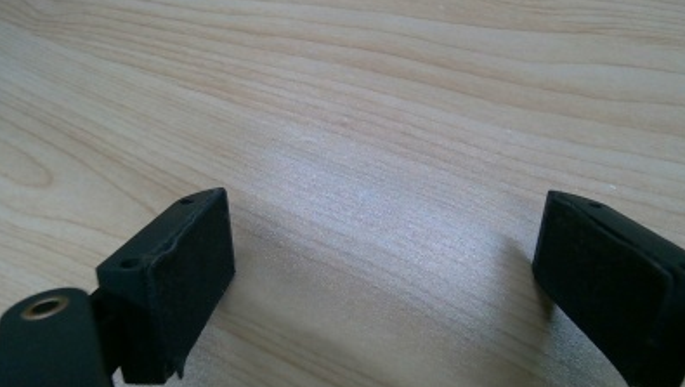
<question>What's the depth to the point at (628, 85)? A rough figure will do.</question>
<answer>The point at (628, 85) sits about 13 centimeters away.</answer>
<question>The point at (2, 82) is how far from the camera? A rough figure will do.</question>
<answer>Approximately 13 centimeters.</answer>
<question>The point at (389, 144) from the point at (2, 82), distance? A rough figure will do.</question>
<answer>I'd say 14 centimeters.</answer>
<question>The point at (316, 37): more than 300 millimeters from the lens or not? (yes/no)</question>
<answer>No.</answer>
